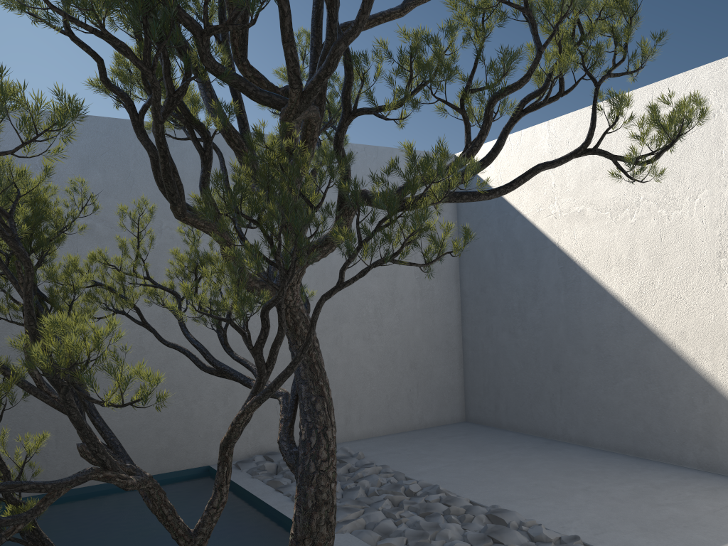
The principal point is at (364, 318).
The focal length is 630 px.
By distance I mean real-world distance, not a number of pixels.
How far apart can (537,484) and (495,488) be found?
30 centimetres

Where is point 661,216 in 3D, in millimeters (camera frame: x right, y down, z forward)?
(2141, -735, 4524)

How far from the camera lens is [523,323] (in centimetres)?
574

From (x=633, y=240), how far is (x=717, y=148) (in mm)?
840

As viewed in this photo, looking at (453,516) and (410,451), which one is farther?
(410,451)

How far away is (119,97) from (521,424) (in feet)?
15.8

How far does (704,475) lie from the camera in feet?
13.9

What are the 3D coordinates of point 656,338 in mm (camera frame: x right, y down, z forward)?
(2143, 147, 4606)

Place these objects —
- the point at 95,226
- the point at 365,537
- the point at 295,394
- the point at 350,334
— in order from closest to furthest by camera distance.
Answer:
the point at 295,394 → the point at 365,537 → the point at 95,226 → the point at 350,334

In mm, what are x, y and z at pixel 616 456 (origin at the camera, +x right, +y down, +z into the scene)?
(1950, 1061, 4852)

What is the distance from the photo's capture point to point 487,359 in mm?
6181

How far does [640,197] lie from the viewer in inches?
183

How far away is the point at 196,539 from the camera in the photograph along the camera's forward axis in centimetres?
209

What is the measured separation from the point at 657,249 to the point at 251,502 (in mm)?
3390

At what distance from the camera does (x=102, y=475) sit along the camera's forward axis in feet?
5.49

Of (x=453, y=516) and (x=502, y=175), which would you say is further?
(x=502, y=175)

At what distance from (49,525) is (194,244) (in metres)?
2.33

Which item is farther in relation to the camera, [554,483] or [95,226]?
[95,226]

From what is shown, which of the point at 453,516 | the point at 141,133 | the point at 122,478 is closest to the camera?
the point at 122,478

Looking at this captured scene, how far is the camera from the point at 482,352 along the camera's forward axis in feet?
20.5

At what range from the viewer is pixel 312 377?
94.3 inches

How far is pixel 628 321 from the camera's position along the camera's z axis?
480 cm

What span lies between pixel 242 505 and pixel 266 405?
1302 mm
